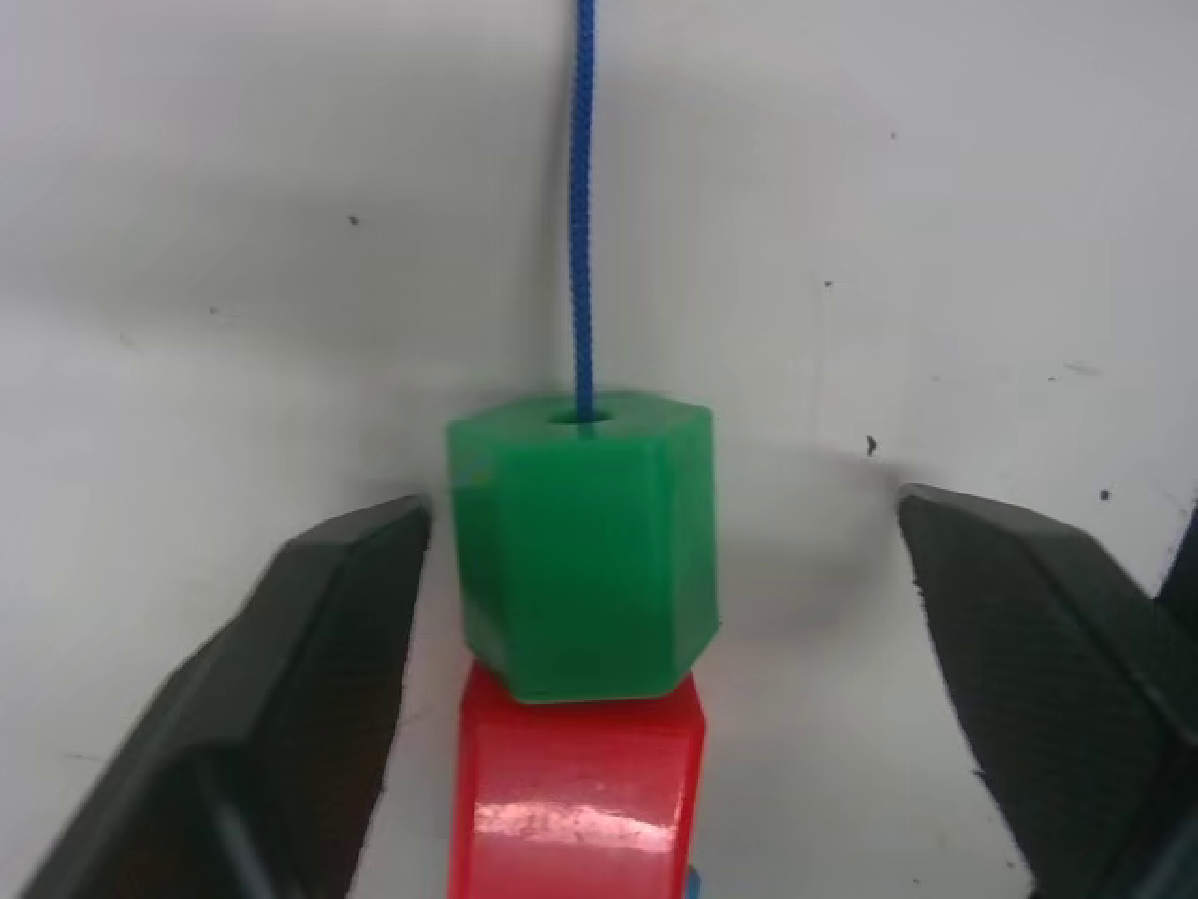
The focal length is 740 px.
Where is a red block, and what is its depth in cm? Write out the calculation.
Location: (577, 796)
Edges: (457, 780), (696, 793)
Span in the image = √((696 - 457)² + (793 - 780)²) = 239 px
Physical span ≈ 3.0 cm
Distance = focal length · physical span / span in the image = 740 · 3.0 / 239 = 9.3 cm
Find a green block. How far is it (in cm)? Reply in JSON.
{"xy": [583, 540], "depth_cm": 7.9}
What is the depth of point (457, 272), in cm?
10.2
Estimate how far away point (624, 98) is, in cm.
9.7
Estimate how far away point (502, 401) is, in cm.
10.4
